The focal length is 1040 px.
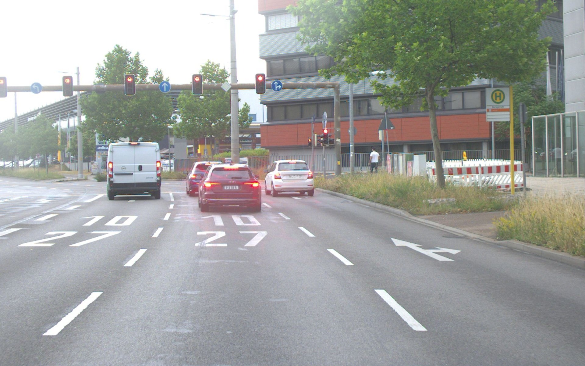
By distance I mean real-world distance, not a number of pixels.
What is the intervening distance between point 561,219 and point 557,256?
3.48m

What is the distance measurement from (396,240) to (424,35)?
11418 millimetres

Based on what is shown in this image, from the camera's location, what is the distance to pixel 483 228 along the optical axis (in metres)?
23.0

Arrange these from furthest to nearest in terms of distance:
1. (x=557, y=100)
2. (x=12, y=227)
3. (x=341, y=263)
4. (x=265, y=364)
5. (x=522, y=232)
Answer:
(x=557, y=100) > (x=12, y=227) > (x=522, y=232) > (x=341, y=263) > (x=265, y=364)

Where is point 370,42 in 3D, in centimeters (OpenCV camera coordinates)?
(222, -380, 2925)

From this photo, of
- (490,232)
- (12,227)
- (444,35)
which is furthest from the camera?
(444,35)

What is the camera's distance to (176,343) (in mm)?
8750

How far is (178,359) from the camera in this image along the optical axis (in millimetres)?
8118

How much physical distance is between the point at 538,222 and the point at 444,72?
9.63 m

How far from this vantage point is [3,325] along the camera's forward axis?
963 centimetres

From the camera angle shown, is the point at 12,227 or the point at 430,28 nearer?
the point at 12,227

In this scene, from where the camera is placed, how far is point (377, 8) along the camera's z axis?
29.5 meters

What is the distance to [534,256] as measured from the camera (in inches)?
676

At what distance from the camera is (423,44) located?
28328mm

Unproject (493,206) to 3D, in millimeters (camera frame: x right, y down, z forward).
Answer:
(5572, 731, 28689)

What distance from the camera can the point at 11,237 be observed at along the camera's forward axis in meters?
20.4

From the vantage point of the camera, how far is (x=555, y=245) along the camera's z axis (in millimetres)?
17437

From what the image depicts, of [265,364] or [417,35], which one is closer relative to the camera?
[265,364]

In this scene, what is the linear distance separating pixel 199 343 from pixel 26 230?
14.7 meters

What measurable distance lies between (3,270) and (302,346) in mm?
6988

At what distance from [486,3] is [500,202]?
5436 millimetres

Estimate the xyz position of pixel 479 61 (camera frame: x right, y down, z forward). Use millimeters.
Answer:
(5271, -3257, 29127)

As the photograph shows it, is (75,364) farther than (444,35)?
No
